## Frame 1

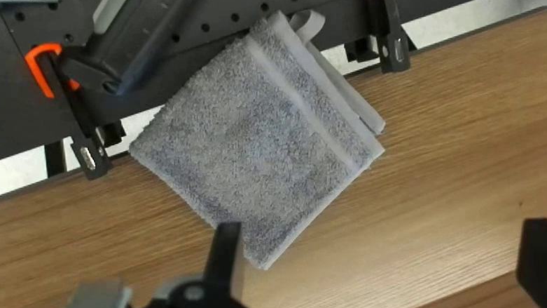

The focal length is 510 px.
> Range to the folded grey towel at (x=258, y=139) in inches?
Roughly 18.4 in from the viewpoint.
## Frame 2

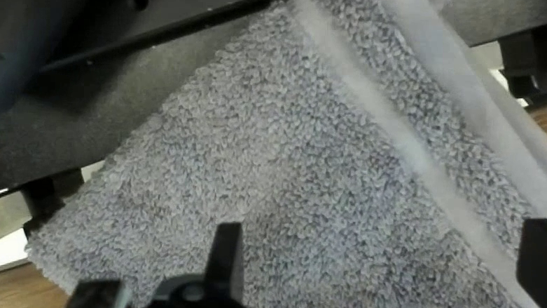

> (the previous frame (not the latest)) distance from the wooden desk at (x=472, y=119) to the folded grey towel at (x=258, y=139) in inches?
Best guess: 8.5 in.
